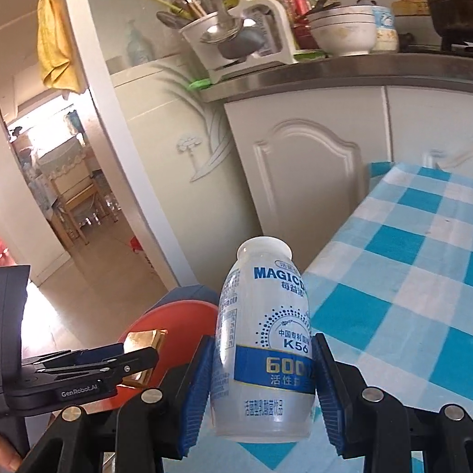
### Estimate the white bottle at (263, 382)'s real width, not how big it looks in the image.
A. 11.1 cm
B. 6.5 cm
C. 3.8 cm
C.

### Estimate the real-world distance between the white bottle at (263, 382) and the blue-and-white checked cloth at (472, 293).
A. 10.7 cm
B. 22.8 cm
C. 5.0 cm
B.

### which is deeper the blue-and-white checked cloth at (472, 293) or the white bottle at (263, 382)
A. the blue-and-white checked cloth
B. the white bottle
A.

